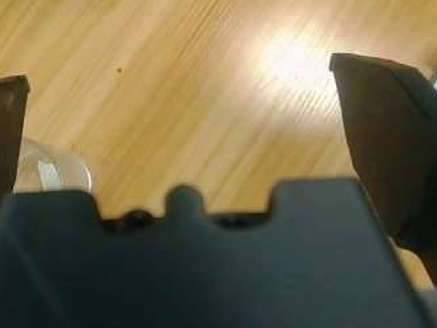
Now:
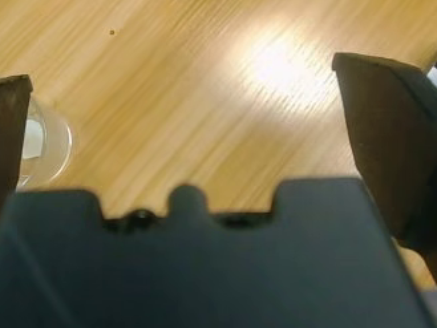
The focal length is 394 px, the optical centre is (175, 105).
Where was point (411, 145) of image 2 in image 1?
on the gripper
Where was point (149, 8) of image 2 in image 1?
[153, 42]
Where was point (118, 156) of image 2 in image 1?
[138, 189]
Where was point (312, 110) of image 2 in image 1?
[326, 124]
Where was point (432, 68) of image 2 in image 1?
out of view
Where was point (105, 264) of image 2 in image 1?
on the gripper
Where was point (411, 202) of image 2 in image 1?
on the gripper
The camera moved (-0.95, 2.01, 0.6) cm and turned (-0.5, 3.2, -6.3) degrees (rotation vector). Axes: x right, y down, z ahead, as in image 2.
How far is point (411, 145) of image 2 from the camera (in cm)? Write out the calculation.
In image 1: it moves with the camera, so can't triangulate
Depth by eye ≈ 8.4 cm
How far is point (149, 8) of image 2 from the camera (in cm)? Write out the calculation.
In image 1: (153, 42)
Lens distortion: small
Without the rotation = (153, 42) rotated by (0.5, -3.2, 6.3) degrees = (138, 35)
Shift in y = 35 − 8 = 27 px
Pixels from centre = 35 − 105 = -70 px
Depth = (focal length × move down − pixels from centre × move ahead) / shift = (394 × 2.01 − (-70) × 0.6) / 27 = (791.94 − (-42)) / 27 = 833.94 / 27 = 30.9 cm
